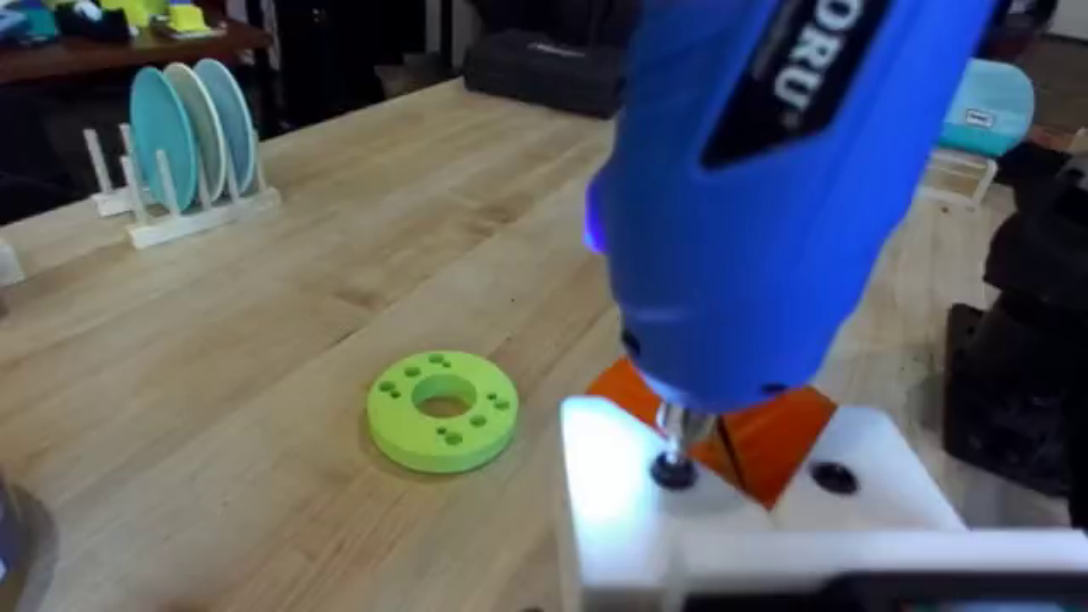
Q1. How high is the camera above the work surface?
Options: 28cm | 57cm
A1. 28cm

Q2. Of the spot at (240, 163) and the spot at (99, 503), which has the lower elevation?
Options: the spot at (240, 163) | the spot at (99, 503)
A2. the spot at (99, 503)

